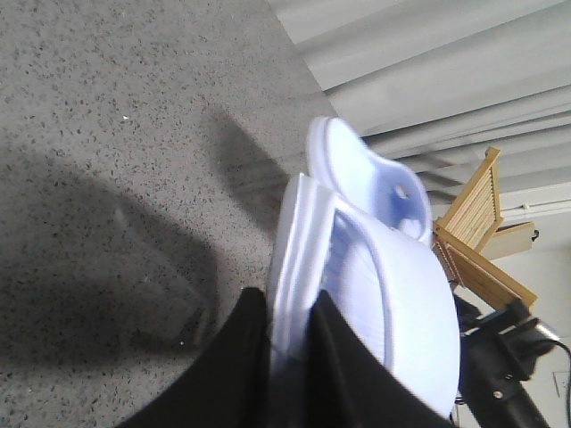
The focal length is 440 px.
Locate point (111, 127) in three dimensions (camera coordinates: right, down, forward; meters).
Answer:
(-0.115, -0.045, 0.291)

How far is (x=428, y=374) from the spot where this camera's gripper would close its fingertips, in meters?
0.06

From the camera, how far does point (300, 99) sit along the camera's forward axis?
0.67 metres

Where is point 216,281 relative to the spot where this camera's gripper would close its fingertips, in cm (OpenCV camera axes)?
(-5.8, 3.8, 25.3)

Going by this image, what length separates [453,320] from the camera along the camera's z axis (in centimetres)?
16.4

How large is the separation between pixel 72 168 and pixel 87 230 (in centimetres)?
3.7

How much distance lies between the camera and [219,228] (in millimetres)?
389

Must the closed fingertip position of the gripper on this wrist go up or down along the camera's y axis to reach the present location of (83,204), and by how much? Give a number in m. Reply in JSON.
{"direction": "up", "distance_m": 0.028}

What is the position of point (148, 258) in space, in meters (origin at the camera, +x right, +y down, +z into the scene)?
(-0.094, 0.042, 0.300)

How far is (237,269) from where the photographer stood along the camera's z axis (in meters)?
0.41

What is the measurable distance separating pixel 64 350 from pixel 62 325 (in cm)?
1.3

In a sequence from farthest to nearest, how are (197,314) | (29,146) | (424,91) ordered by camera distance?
(424,91) > (197,314) > (29,146)

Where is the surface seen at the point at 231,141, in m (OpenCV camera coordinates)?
(-0.055, -0.055, 0.440)

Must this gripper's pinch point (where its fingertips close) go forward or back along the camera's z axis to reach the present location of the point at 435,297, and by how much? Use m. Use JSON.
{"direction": "forward", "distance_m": 0.043}

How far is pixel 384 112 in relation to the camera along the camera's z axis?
864 millimetres

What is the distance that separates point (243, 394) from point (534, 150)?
1112 mm

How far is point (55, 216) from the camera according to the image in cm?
24.0

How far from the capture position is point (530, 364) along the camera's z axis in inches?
15.87

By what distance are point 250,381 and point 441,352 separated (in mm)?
99

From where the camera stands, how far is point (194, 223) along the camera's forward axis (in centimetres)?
35.6

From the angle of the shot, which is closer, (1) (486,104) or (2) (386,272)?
(2) (386,272)

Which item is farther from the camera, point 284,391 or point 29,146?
point 29,146

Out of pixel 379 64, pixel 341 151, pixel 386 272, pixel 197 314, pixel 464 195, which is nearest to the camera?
pixel 386 272

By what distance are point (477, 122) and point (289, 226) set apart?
894 mm

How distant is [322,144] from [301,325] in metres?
0.26

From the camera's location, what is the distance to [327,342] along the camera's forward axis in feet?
0.28

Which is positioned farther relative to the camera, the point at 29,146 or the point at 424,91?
the point at 424,91
